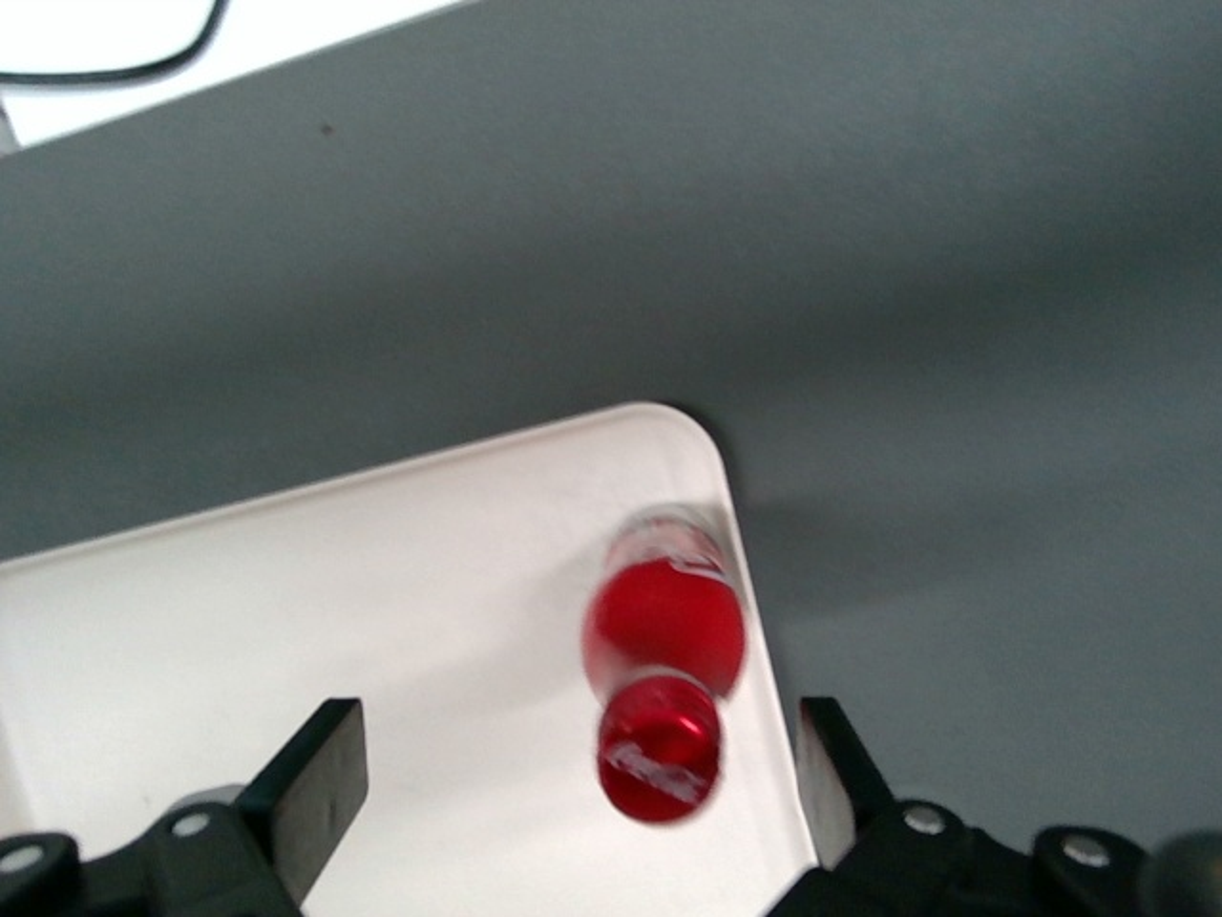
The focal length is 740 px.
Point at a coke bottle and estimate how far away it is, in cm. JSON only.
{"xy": [659, 681], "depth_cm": 16.7}
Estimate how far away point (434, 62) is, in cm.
31.4
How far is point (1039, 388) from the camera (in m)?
0.32
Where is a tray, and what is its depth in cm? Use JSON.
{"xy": [287, 631], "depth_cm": 33.7}
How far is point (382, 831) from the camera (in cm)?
34.4
